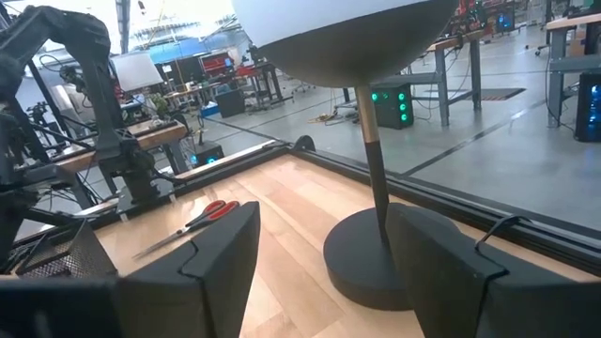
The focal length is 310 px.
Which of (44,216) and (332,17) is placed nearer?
(332,17)

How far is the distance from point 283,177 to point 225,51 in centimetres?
502.7

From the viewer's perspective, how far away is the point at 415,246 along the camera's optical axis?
0.089 m

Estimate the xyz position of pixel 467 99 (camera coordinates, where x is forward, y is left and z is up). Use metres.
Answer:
(3.861, -2.137, 0.871)

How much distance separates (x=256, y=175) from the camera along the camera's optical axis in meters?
0.752

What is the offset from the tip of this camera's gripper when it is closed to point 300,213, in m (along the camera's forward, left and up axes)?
(0.413, 0.009, -0.059)

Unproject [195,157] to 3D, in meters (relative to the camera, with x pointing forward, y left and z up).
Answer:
(2.680, 0.917, 0.096)

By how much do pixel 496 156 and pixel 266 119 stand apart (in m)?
3.538

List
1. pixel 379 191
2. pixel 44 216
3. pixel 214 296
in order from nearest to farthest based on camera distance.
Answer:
pixel 214 296
pixel 379 191
pixel 44 216

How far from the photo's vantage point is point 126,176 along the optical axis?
679 mm

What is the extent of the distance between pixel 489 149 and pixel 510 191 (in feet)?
2.371

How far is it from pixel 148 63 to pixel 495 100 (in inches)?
147.17

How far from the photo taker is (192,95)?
4.919 metres

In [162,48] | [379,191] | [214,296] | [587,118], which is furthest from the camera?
[162,48]

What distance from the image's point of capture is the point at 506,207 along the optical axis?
174.2 centimetres

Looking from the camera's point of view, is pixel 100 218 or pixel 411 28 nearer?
pixel 411 28

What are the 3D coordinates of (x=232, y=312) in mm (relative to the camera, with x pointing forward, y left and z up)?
(74, 17, -35)

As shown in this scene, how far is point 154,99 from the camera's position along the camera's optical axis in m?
2.004

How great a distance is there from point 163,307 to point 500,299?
0.199 feet

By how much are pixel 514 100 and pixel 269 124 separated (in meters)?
3.235

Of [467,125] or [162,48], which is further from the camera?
[162,48]

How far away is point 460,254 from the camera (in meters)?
0.070

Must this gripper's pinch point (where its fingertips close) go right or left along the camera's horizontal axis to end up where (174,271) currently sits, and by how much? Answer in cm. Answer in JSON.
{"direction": "left", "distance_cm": 3.5}

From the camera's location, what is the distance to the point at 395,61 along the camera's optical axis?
24.1cm

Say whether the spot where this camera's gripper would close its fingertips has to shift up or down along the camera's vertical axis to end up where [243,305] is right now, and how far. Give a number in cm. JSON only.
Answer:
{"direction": "down", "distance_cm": 2.0}

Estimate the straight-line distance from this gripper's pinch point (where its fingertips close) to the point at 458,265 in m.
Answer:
0.047

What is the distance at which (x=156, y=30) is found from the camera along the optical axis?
464.8cm
